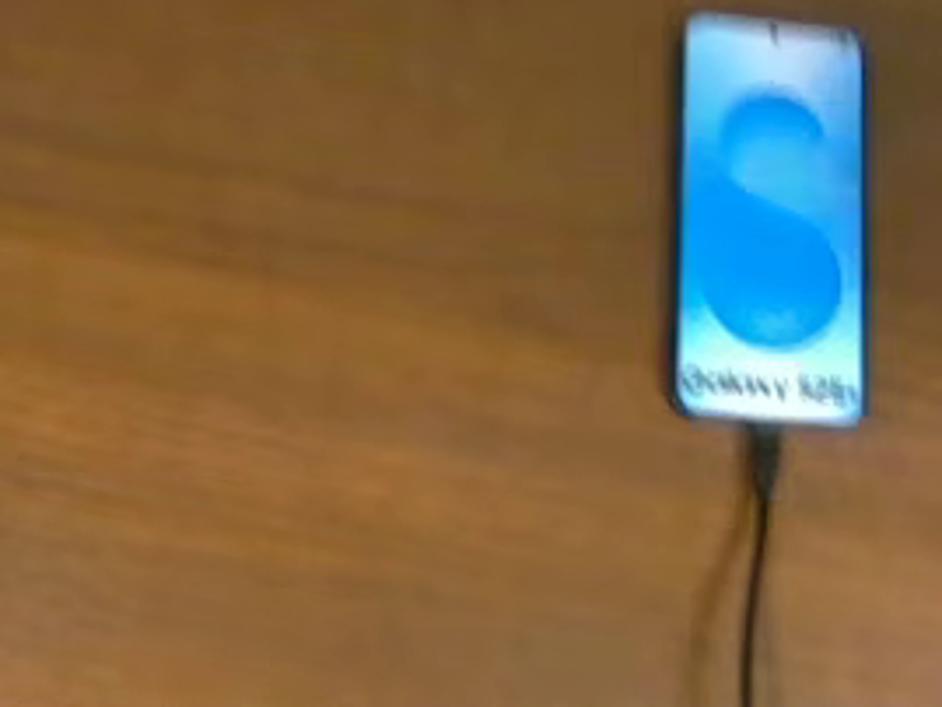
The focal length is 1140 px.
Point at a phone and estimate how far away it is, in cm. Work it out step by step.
Position in the image: (768, 337)
Endpoints: (767, 423), (780, 24)
Apparent size = sqrt((780 - 767)**2 + (423 - 24)**2) = 399 px
Actual size ~ 15.8 cm
Depth = focal length * actual size / apparent size = 1140 * 15.8 / 399 = 45.1 cm
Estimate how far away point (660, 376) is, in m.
0.43
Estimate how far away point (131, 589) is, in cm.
39.4
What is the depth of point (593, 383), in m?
0.42
